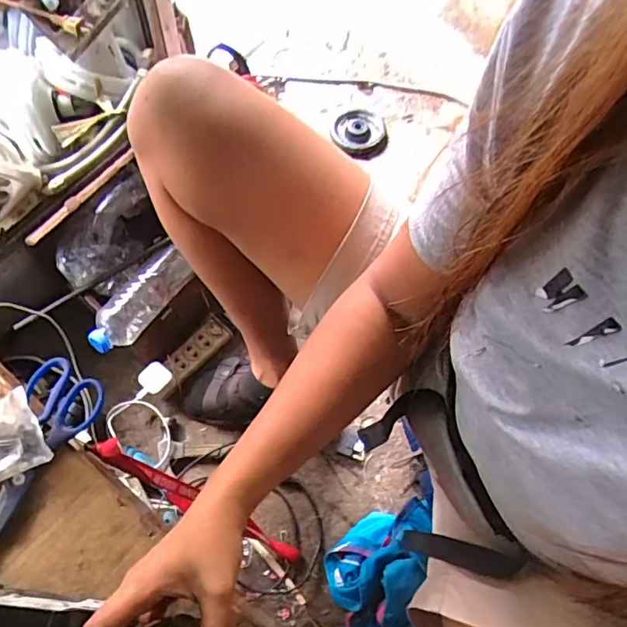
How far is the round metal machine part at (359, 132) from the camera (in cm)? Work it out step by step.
Endpoints: (331, 135), (388, 135)
Real size ≈ 11.5 cm
Size in the image = 388 − 331 = 57 px
Focal length ≈ 520 px
Distance from the camera = focal length × real size / size in the image = 520 × 11.5 / 57 = 104.9 cm
